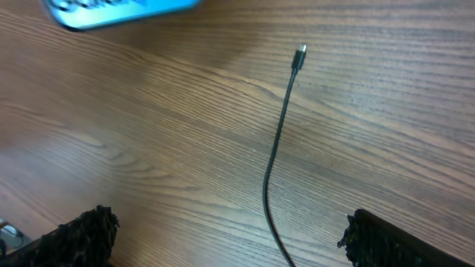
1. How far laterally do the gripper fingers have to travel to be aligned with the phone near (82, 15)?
Left by 0.073 meters
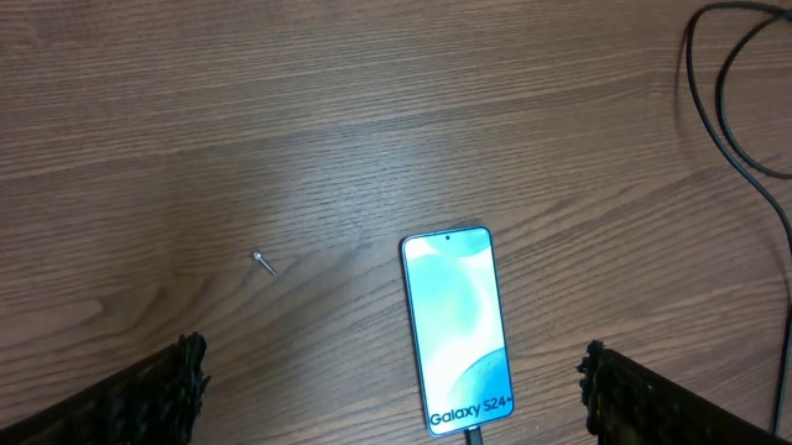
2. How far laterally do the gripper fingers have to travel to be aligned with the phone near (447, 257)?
Right by 0.039 meters
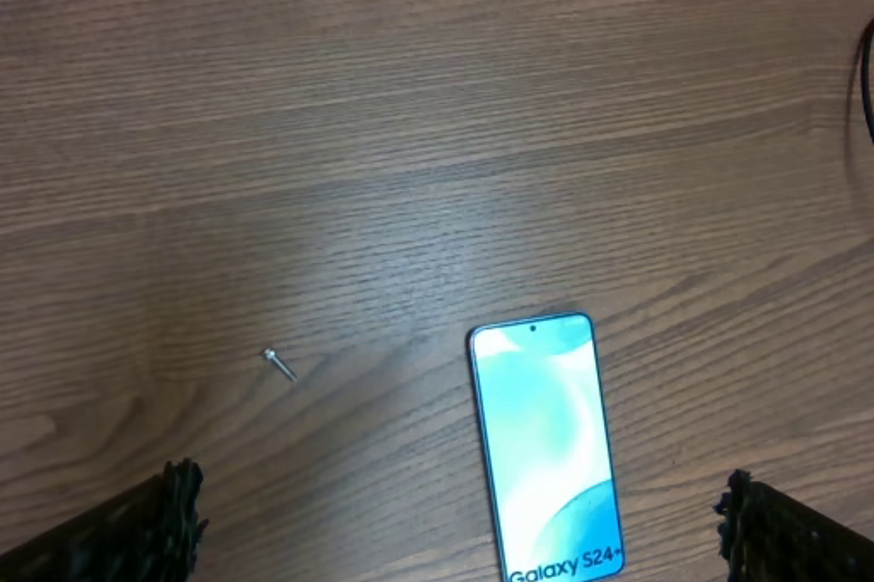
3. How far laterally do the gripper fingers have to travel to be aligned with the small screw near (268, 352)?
Left by 0.103 meters
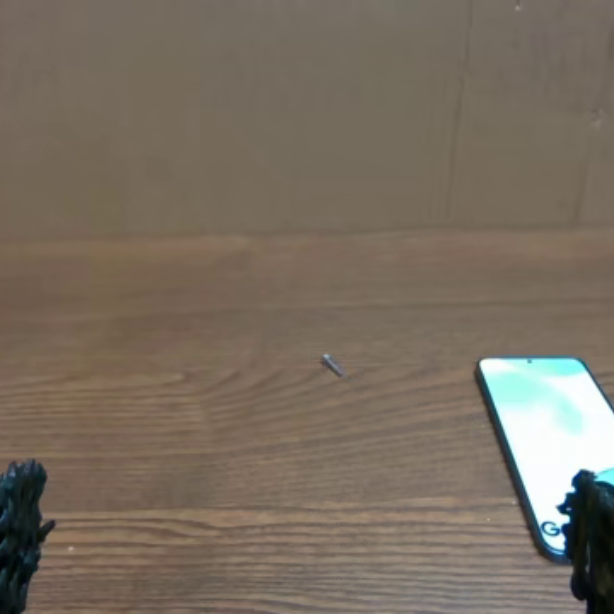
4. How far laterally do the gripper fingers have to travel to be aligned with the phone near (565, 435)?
Right by 0.151 meters
